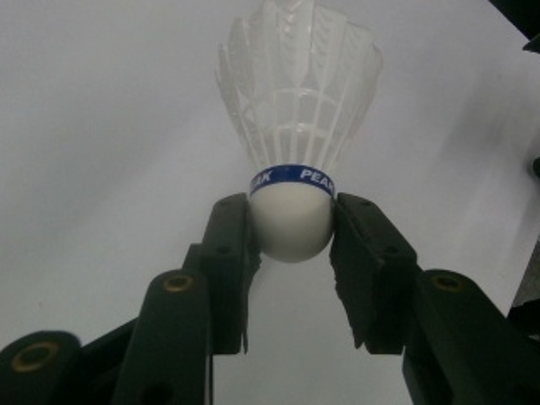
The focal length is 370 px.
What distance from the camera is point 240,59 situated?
10.3 cm

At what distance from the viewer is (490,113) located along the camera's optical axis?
35.4 centimetres

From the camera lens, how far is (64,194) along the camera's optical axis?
0.663 feet

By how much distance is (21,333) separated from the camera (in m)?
0.177

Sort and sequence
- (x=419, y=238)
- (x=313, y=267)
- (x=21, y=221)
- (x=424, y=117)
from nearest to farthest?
(x=21, y=221) < (x=313, y=267) < (x=419, y=238) < (x=424, y=117)

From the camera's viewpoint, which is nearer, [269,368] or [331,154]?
[331,154]

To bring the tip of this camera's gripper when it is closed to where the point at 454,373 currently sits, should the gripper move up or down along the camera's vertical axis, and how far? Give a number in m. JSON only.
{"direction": "down", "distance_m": 0.018}

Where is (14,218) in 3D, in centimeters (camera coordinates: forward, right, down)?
(19.0, -13.7, 0.9)

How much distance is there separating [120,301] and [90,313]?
1.6 centimetres

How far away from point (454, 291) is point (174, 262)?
17.1cm

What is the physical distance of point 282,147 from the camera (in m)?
0.095

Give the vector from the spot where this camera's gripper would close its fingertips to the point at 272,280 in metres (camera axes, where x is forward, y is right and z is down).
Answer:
(0.117, -0.004, 0.042)

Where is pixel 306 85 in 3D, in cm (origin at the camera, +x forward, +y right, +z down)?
(9.4, 0.9, -3.0)

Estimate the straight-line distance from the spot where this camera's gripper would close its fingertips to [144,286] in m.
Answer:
0.124

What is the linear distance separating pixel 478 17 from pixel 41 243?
1.475 feet

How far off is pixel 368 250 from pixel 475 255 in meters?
0.264

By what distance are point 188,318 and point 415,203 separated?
0.866ft

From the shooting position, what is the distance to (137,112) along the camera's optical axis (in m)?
0.231

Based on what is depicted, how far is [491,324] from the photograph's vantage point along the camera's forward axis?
0.197 feet

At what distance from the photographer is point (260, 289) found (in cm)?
22.7

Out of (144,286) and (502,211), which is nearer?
(144,286)

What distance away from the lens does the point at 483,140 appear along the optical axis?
1.116ft

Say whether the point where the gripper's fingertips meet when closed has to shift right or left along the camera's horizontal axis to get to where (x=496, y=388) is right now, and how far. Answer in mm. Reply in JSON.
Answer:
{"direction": "right", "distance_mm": 24}

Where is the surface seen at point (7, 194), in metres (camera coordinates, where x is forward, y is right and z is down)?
(0.192, -0.142, -0.004)

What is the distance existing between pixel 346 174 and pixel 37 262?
0.676 ft

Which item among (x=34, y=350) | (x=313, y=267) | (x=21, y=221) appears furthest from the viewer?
(x=313, y=267)

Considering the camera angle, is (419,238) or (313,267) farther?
(419,238)
